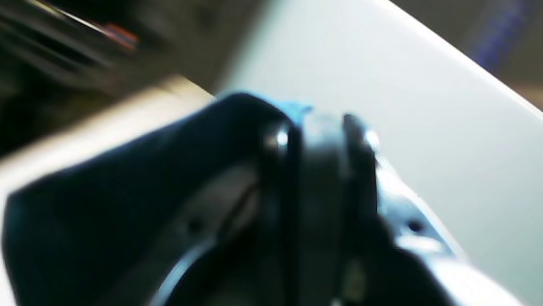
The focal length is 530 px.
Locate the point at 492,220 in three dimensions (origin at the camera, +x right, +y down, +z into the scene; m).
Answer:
(0.291, 0.089, 0.668)

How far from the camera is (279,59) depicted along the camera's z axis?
657 mm

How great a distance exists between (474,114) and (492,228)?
15.6 cm

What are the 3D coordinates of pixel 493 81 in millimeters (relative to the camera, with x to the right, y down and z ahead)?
(269, -86, 623)

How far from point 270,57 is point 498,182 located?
33.1 centimetres

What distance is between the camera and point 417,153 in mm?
661

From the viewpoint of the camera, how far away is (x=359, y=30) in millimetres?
632

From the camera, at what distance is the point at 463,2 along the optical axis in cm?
275.6

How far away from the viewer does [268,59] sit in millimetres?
659

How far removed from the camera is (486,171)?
2.147 feet

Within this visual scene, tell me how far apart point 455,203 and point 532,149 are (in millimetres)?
116

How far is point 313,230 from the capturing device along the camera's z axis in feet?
0.326

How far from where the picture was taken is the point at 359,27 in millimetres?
631

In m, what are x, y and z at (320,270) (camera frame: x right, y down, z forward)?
(0.010, 0.023, 0.100)

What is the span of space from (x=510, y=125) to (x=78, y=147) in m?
0.658

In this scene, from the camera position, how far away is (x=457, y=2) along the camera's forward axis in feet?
9.056
